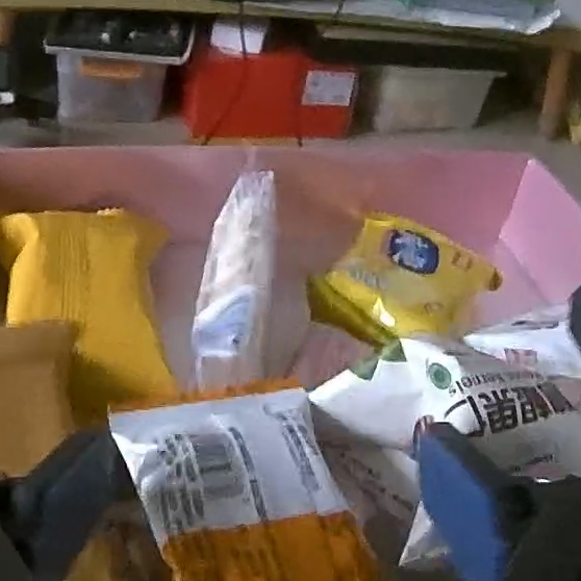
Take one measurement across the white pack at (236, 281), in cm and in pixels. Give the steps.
True size ≈ 2.3 cm
Edges: (201, 277), (272, 285)
Apparent size = √((272 − 201)² + (285 − 277)²) = 71 px
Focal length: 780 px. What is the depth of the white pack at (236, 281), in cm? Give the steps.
Depth = focal length × true size ÷ apparent size = 780 × 2.3 ÷ 71 = 25.3 cm
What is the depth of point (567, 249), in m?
0.308
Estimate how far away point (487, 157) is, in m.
0.328
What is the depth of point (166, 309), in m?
0.280
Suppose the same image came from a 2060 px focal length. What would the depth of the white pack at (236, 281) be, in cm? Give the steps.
Depth = focal length × true size ÷ apparent size = 2060 × 2.3 ÷ 71 = 66.7 cm
